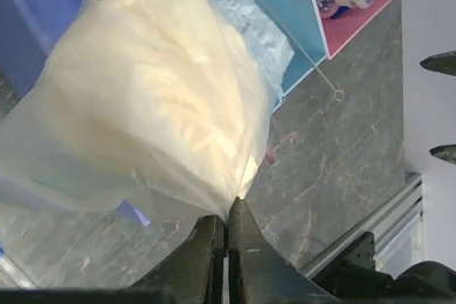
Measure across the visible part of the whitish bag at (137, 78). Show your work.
Actual size ≈ 7.3 cm
Endpoints: (64, 35), (264, 154)
Size in the image = √((264 - 64)² + (154 - 35)²) = 233 px
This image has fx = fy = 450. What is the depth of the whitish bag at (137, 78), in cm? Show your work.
Distance from the camera = focal length × actual size / size in the image = 450 × 7.3 / 233 = 14.1 cm
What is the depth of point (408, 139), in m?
0.78
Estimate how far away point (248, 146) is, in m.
0.14
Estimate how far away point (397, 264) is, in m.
0.74
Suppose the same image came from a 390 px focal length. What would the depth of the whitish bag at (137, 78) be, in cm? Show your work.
Distance from the camera = focal length × actual size / size in the image = 390 × 7.3 / 233 = 12.2 cm
